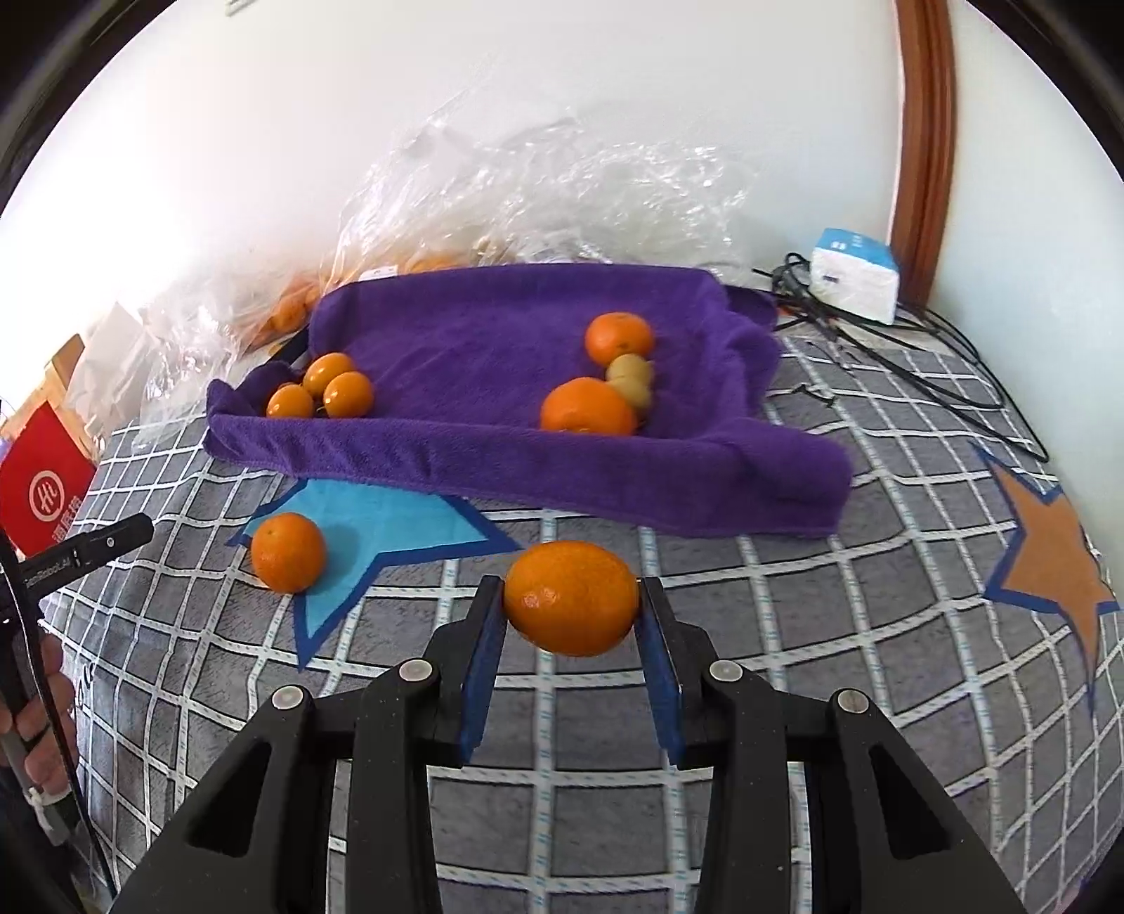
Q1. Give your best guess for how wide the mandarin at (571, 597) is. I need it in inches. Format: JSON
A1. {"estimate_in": 1.4}

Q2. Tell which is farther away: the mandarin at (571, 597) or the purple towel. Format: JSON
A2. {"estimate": "purple towel"}

